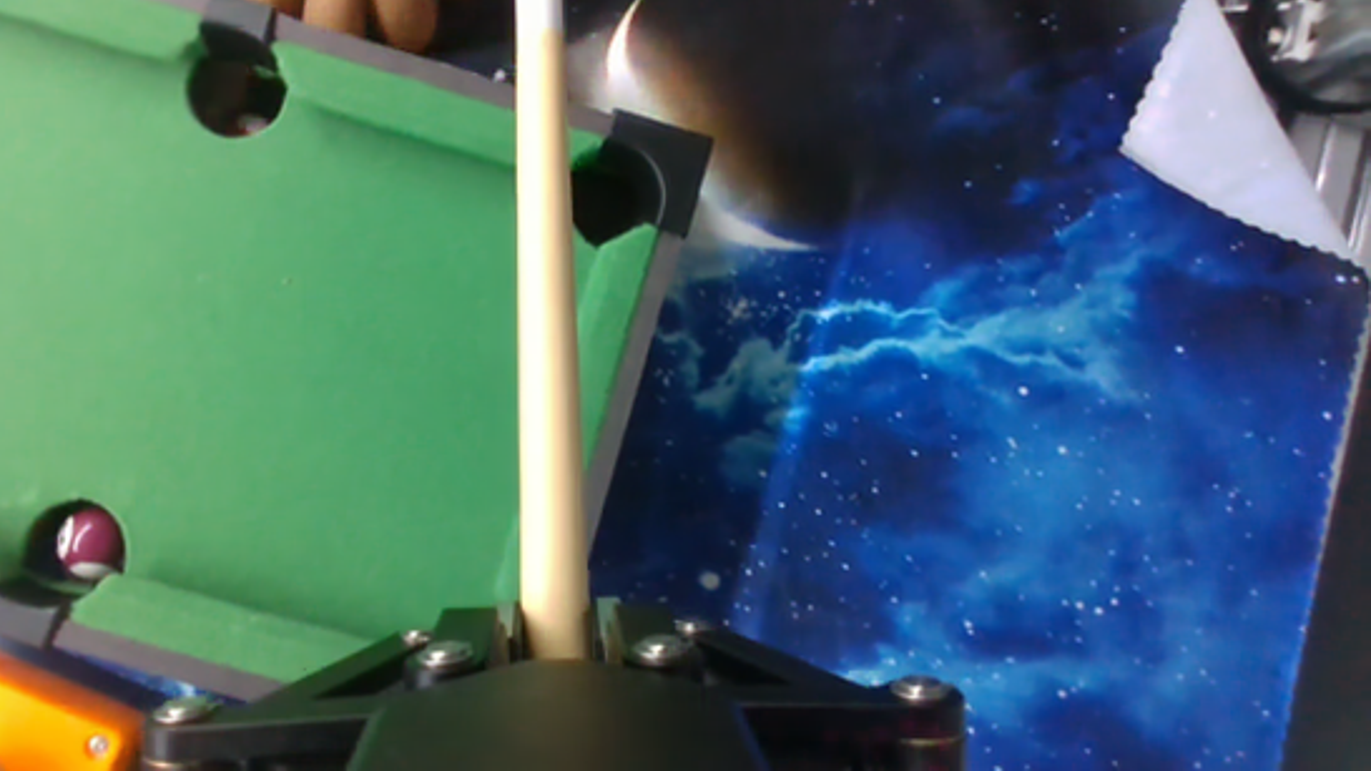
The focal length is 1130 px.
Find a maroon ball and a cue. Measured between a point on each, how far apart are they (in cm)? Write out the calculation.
Maroon ball: pixel (91, 546), depth ≈ 39.4 cm
Cue: pixel (553, 553), depth ≈ 16.4 cm
Difference across the image ≈ 17.1 cm
Depth difference = 39.4 - 16.4 = 23.0 cm
Total distance = √(difference across the image² + depth difference²) = √(17.1² + 23.0²) = 28.7 cm
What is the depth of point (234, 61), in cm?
41.7
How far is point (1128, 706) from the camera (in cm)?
45.9
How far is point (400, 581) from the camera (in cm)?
39.5
